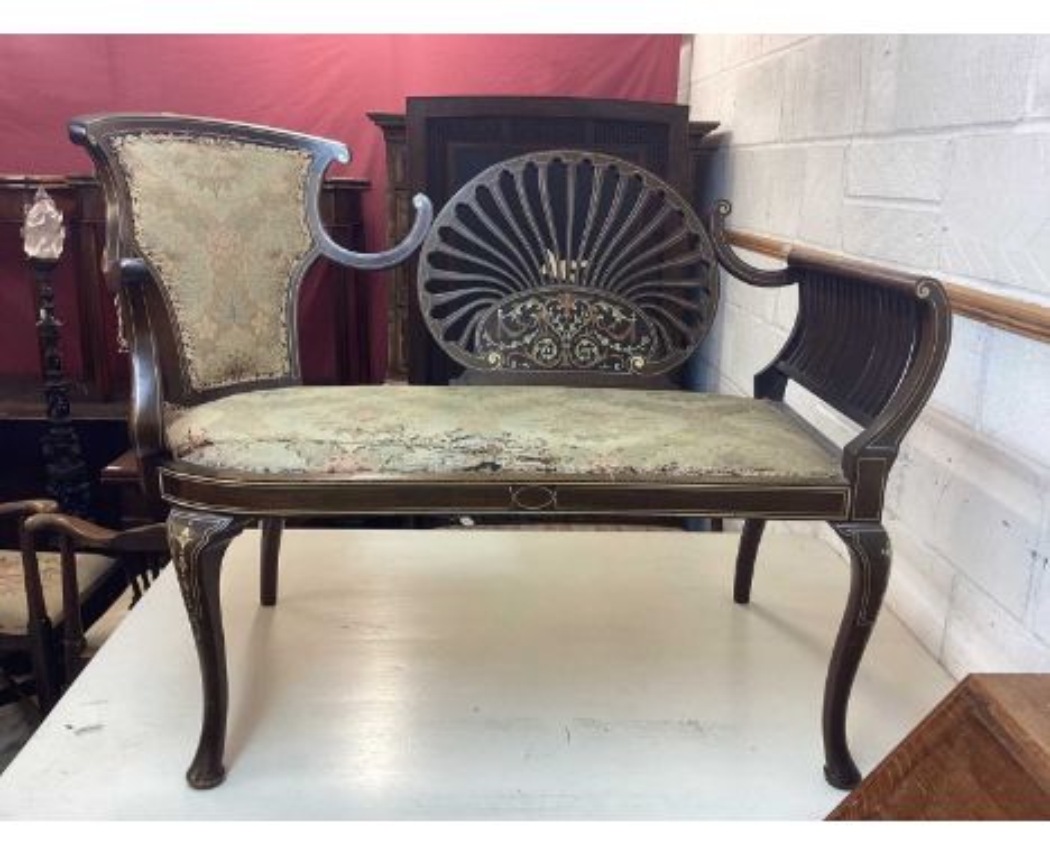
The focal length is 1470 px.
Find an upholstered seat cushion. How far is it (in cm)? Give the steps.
Pixel: (496, 434)
Endpoints: (167, 427), (833, 454)
Size in pixels = sqrt((833 - 167)^2 + (454 - 427)^2) = 667 px
True size ≈ 88.3 cm
Distance from the camera = focal length * true size / size in pixels = 1470 * 88.3 / 667 = 194.6 cm
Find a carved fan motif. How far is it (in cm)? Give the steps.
Pixel: (568, 270)
Endpoints: (420, 263), (716, 274)
Size in pixels = sqrt((716 - 420)^2 + (274 - 263)^2) = 296 px
True size ≈ 48.0 cm
Distance from the camera = focal length * true size / size in pixels = 1470 * 48.0 / 296 = 238.4 cm
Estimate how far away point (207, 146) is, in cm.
213.5
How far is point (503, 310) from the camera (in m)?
2.351
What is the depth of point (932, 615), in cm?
221.1
